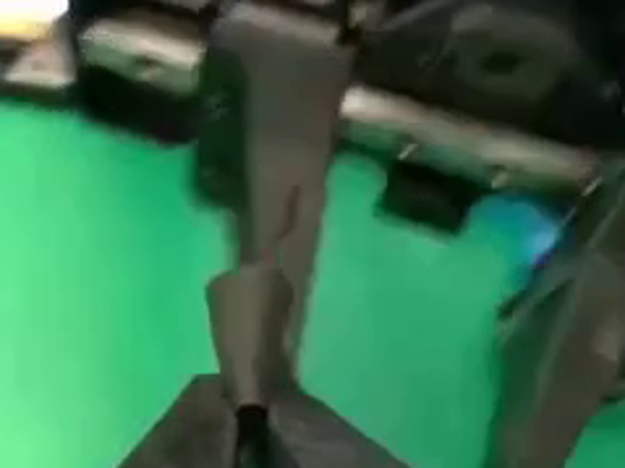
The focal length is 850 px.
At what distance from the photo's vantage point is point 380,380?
0.38 m

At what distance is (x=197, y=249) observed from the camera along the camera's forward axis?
1.416ft

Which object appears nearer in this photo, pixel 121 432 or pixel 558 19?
pixel 558 19

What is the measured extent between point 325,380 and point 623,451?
0.13 metres

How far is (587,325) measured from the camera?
0.508 feet

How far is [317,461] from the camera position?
78 mm

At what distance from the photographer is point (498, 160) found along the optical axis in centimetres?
18.8

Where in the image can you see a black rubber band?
[268,181]

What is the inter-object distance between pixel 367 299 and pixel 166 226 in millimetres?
111

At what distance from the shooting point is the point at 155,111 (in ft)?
0.67

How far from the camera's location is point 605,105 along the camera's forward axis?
0.18 meters

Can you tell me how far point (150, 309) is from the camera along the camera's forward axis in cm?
38.4

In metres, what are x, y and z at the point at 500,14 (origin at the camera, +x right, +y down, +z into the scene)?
(0.036, -0.043, 0.176)

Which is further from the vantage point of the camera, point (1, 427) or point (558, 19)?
point (1, 427)

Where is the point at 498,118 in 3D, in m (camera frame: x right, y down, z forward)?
(0.038, -0.024, 0.188)

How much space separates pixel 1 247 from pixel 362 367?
18.2cm

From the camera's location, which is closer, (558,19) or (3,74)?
(558,19)
